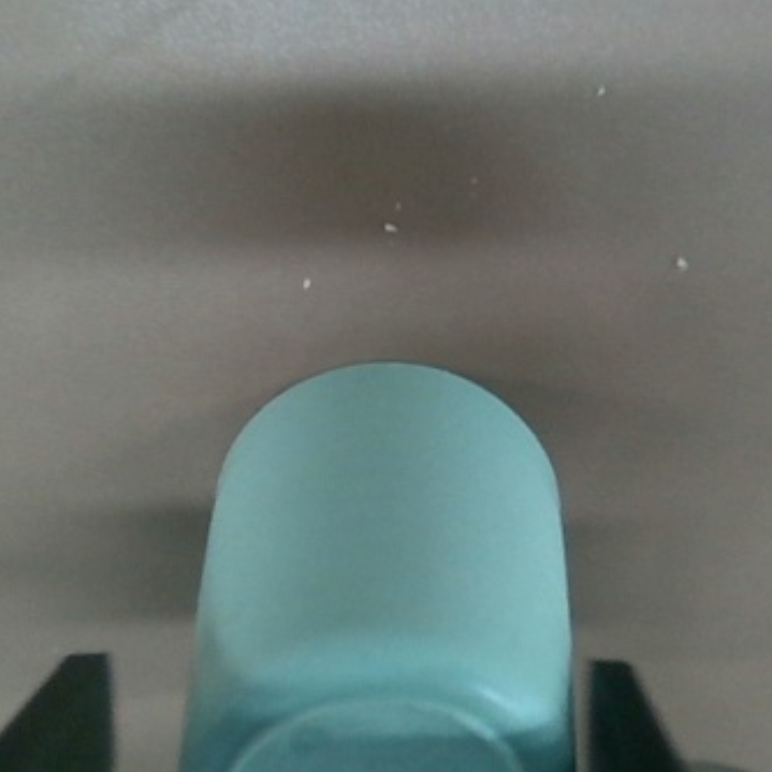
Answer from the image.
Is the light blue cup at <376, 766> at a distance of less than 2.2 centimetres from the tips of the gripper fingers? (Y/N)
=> N
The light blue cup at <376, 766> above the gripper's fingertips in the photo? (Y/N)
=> N
